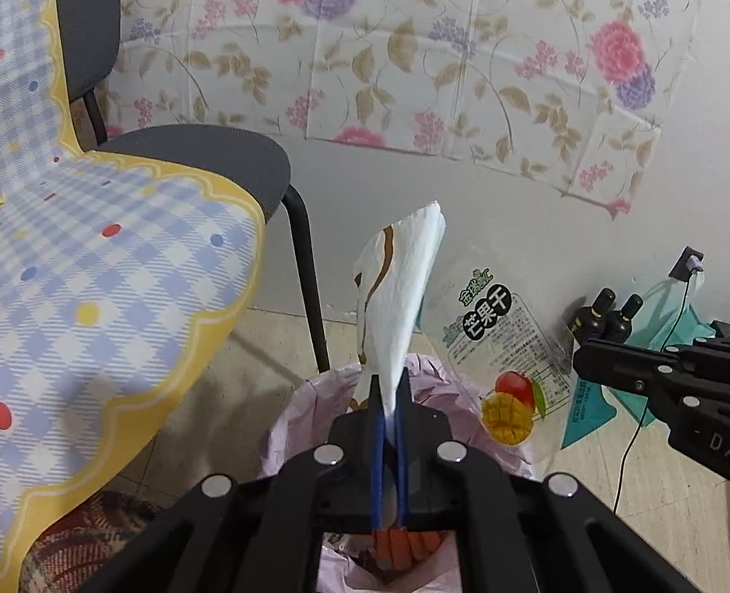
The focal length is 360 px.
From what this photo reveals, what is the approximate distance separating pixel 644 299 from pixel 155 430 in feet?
3.078

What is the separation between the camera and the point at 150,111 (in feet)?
1.592

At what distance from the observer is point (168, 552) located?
0.154 ft

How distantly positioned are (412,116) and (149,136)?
1.211 ft

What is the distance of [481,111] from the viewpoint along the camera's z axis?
46.2 cm

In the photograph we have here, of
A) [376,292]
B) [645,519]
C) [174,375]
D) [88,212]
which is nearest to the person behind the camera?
[376,292]

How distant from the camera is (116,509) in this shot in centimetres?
41.9

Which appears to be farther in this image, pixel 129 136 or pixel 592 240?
pixel 592 240

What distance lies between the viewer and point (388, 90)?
45.8 cm

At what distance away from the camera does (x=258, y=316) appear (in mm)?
783

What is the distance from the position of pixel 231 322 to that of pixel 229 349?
1.711 ft

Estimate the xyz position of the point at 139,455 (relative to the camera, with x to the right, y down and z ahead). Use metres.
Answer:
(-0.418, 0.287, 0.507)

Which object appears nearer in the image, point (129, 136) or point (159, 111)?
point (129, 136)

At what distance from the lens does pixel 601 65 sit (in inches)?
14.51

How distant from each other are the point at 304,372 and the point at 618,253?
695 millimetres

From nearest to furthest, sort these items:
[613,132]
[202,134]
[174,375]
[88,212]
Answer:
[174,375], [88,212], [202,134], [613,132]

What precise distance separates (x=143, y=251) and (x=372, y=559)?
1.392 feet

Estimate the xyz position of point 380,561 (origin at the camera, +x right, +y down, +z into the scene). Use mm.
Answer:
(14, 331, 353)

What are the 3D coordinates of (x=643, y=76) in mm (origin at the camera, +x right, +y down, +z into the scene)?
(445, -363, 357)

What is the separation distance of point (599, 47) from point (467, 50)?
8.53 inches

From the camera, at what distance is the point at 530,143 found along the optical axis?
484 mm

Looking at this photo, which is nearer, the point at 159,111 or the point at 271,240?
the point at 159,111

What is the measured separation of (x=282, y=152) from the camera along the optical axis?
328 mm
